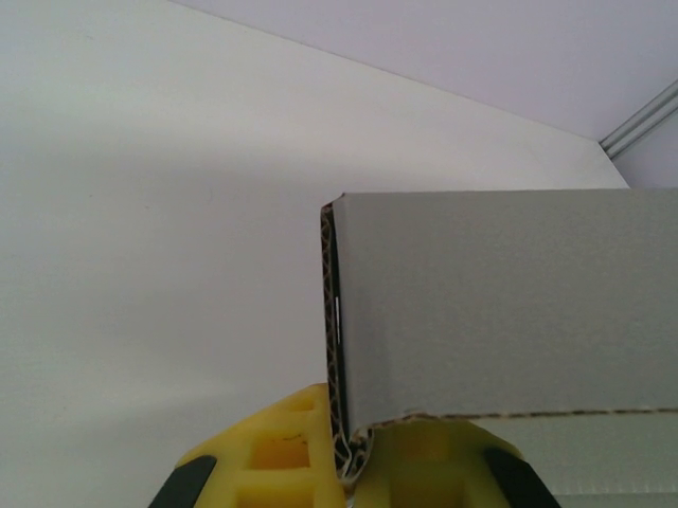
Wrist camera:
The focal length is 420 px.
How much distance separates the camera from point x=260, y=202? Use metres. Seen from the camera, point x=260, y=202 lies at a depth of 0.310 metres.
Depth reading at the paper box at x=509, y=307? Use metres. Looking through the camera, the paper box at x=509, y=307 is about 0.064 metres away.
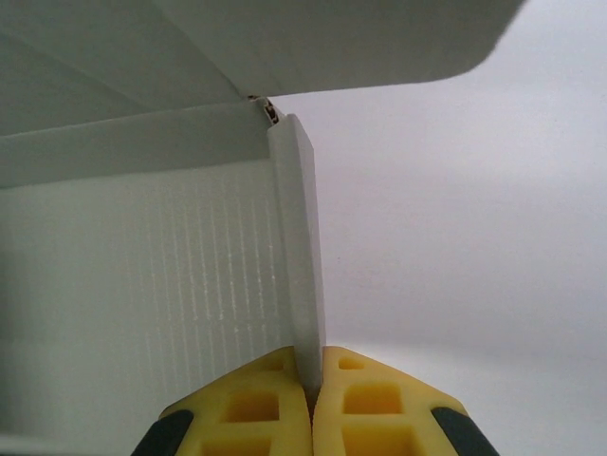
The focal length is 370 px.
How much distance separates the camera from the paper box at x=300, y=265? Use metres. Seen from the camera, the paper box at x=300, y=265 lies at a depth of 0.073 metres.
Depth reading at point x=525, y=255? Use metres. Looking through the camera, point x=525, y=255 is about 0.197 metres away.
